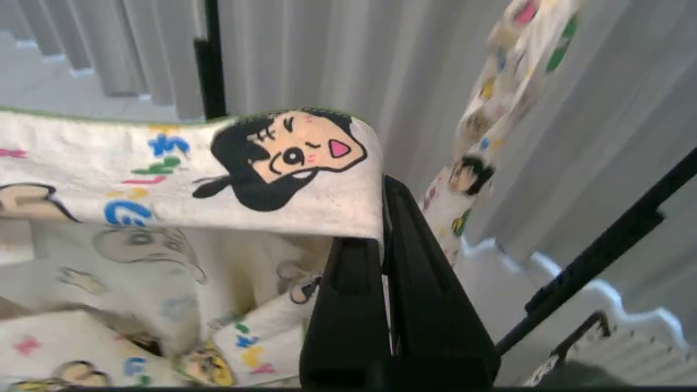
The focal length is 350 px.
<question>Estimate how far from the lens the surface at [607, 115] is.</question>
<answer>About 36.1 inches</answer>
<question>Tell me how far into the scene the surface at [277, 88] sits, measured from the camera.</question>
<answer>About 55.1 inches</answer>
<question>Depth to the surface at [202, 46], please.</question>
<answer>About 24.0 inches</answer>
